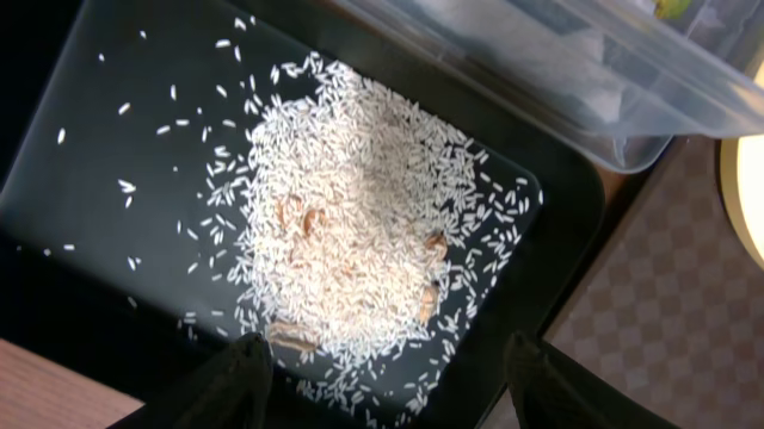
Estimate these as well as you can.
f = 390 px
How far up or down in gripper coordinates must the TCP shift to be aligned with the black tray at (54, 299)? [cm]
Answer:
down 5.0
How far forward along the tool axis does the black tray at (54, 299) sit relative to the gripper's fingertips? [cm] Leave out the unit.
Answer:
8.2
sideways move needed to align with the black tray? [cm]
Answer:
left 16.4
